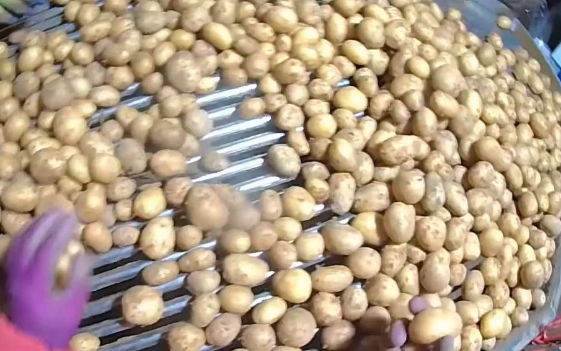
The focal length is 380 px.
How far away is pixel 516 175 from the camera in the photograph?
1.849 feet

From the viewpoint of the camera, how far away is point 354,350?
0.444m

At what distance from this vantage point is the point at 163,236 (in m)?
0.448

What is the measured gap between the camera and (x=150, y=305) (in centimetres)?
40.8

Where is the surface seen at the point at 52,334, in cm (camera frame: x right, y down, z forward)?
(-20.9, 14.6, 28.7)

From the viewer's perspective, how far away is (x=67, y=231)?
1.051ft

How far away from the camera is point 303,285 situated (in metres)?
0.460

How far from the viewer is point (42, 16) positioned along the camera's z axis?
558 millimetres

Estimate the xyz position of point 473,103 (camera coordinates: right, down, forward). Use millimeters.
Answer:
(322, -126, 570)

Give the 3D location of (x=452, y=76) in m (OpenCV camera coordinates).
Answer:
(0.274, -0.160, 0.548)

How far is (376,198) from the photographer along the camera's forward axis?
516 millimetres

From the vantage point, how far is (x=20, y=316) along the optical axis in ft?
0.927
